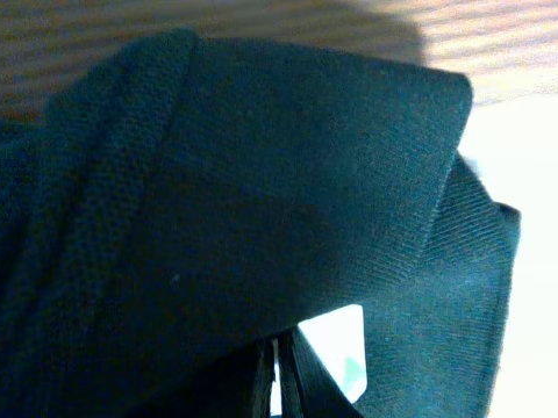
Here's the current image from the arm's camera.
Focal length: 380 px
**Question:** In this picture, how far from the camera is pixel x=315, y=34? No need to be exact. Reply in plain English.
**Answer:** Around 0.09 m.

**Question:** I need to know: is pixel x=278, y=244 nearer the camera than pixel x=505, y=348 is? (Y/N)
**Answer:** Y

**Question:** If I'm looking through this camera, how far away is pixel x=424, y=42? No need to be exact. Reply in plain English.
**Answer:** Approximately 0.10 m.

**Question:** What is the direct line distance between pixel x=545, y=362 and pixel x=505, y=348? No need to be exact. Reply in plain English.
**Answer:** It's about 0.03 m.

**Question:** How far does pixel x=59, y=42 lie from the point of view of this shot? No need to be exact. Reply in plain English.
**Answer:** Close to 0.08 m.

